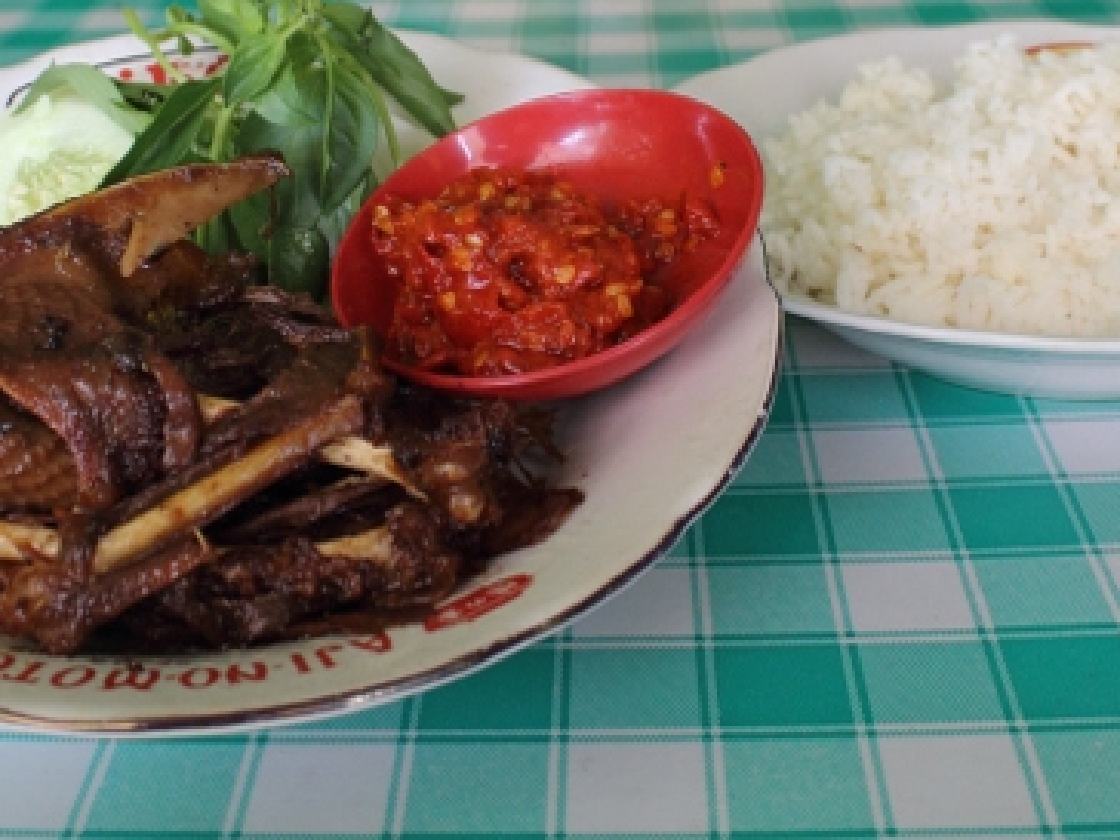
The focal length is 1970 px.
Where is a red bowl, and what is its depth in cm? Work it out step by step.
Position in the image: (592, 164)
Endpoints: (330, 290), (758, 158)
Span in pixels = sqrt((758 - 330)^2 + (290 - 158)^2) = 448 px
True span ≈ 10.3 cm
Distance from the camera = focal length * true span / span in pixels = 1970 * 10.3 / 448 = 45.3 cm
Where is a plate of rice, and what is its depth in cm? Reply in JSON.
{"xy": [1118, 201], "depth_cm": 43.8}
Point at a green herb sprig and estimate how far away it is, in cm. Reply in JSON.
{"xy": [287, 93], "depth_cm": 43.6}
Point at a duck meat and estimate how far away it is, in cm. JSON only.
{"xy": [158, 435], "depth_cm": 36.4}
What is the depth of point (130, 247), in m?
0.392
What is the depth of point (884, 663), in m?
0.365
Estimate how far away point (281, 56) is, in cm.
43.6
